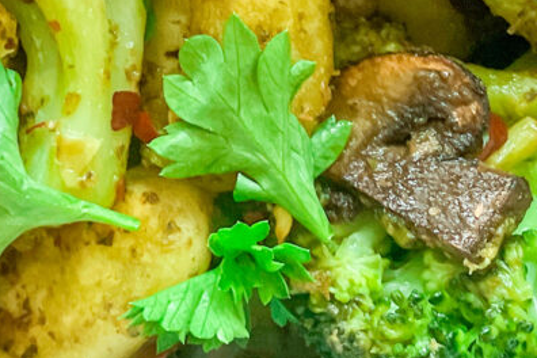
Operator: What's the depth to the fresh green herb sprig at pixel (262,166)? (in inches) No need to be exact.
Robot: Approximately 8 inches.
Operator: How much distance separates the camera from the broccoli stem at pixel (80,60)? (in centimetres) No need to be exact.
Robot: Approximately 21 centimetres.
